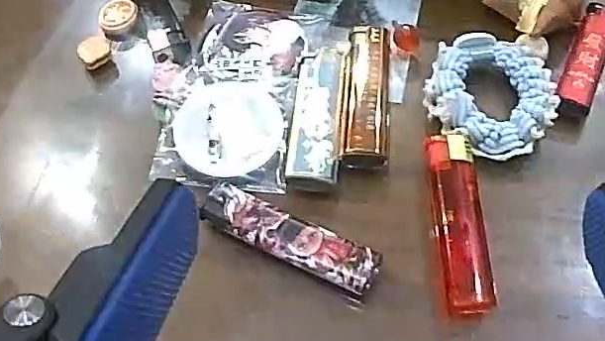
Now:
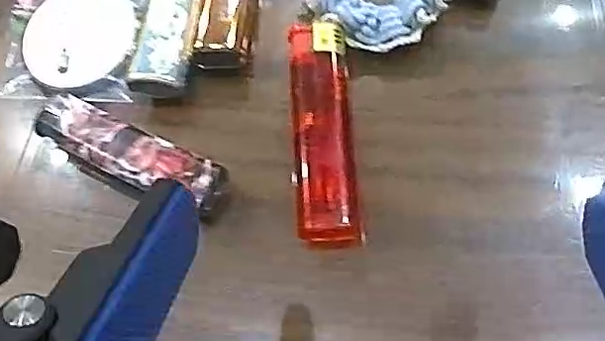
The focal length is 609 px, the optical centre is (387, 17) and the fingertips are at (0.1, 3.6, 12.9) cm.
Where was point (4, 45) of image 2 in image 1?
[149, 129]
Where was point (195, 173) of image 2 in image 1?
[358, 259]
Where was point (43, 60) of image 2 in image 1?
[195, 150]
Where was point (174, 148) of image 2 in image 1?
[337, 237]
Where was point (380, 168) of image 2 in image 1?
[502, 257]
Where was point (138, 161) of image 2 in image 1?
[305, 247]
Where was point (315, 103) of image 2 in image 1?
[454, 203]
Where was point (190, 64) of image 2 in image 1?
[340, 164]
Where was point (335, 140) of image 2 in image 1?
[472, 233]
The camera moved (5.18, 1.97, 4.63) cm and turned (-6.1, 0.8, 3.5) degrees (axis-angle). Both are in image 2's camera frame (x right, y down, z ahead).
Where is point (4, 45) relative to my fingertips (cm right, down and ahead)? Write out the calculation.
In image 1: (149, 129)
Lens distortion: too large to triangulate
Depth ≈ 23.6 cm
Right of the camera ≈ -17.3 cm
Down from the camera ≈ 1.2 cm
From the fingertips = (right, down, depth) - fingertips = (-17.3, 1.2, 23.6) - (0.1, 3.6, 12.9) = (-17.4, -2.4, 10.7) cm
Between the fingers? no
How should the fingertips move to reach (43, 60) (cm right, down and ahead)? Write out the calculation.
In image 1: (195, 150)
Lens distortion: too large to triangulate
Depth ≈ 21.8 cm
Right of the camera ≈ -14.0 cm
Down from the camera ≈ 1.7 cm
From the fingertips = (right, down, depth) - fingertips = (-14.0, 1.7, 21.8) - (0.1, 3.6, 12.9) = (-14.1, -1.9, 8.9) cm
Between the fingers? no
